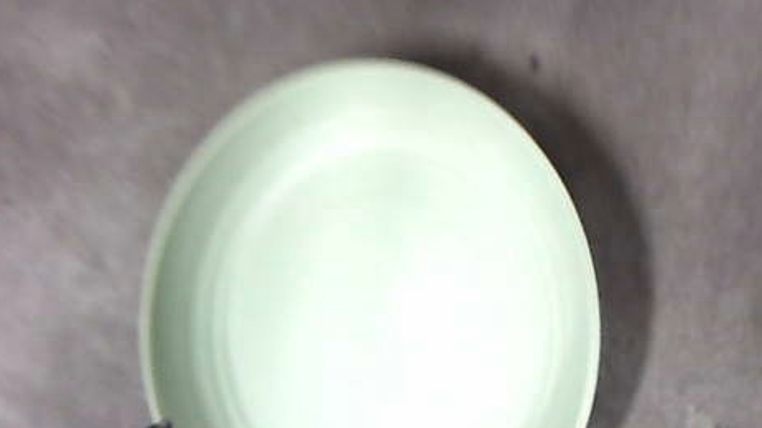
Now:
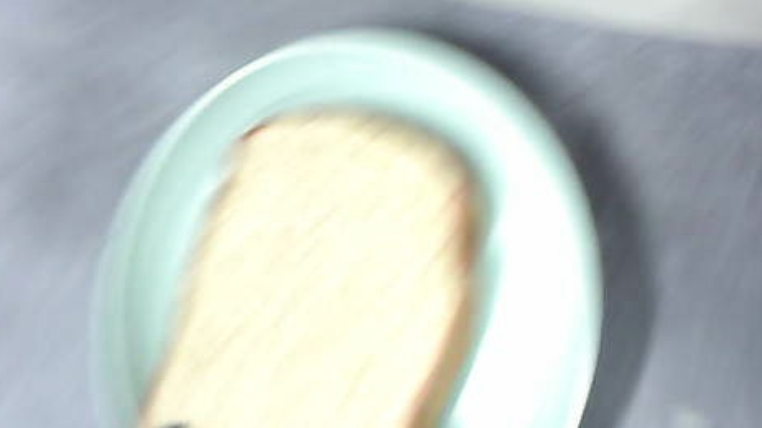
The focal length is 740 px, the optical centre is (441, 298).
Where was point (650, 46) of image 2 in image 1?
out of view
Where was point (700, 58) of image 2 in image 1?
out of view
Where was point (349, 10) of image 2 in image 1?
out of view
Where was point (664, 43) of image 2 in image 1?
out of view
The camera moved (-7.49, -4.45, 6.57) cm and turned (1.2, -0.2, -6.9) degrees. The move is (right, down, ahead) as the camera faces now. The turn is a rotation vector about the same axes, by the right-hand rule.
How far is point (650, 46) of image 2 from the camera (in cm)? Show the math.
Same point in image 1: out of view, so can't triangulate
Estimated depth ~ 23.5 cm
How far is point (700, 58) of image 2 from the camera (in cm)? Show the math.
Same point in image 1: out of view, so can't triangulate
Estimated depth ~ 22.8 cm
